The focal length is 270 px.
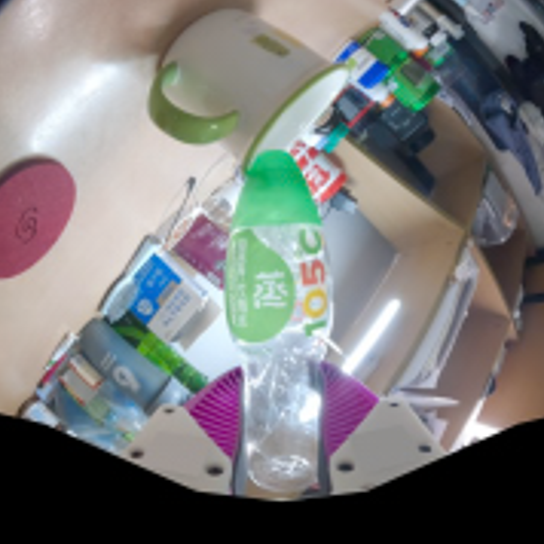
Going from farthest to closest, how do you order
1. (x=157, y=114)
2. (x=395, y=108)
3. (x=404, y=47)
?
1. (x=395, y=108)
2. (x=404, y=47)
3. (x=157, y=114)

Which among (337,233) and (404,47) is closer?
(404,47)

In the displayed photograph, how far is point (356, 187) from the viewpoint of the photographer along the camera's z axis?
64.6 cm

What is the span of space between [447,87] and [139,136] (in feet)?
2.571

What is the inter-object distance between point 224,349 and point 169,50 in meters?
0.655

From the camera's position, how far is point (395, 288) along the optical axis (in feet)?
1.945

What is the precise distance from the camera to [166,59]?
0.109 m

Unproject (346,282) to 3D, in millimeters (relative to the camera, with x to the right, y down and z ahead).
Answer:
(210, 31, 733)

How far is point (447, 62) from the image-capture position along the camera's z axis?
16.08 inches

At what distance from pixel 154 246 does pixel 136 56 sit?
0.978 feet

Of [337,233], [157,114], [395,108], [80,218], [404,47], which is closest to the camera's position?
[157,114]

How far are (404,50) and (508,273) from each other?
761 millimetres

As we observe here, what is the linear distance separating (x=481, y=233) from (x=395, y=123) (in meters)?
0.393

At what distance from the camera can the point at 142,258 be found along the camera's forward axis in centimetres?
36.7

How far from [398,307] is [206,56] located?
0.556m

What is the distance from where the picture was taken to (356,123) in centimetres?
48.1

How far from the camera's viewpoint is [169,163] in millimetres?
253

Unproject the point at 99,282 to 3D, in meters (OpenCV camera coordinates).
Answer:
(-0.235, 0.017, 0.308)

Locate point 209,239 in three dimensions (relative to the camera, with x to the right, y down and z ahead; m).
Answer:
(-0.128, -0.065, 0.535)

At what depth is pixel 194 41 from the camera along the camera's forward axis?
10.1 centimetres

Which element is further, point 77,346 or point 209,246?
point 209,246

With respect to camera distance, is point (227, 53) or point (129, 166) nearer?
point (227, 53)

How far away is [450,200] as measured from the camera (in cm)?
64.2
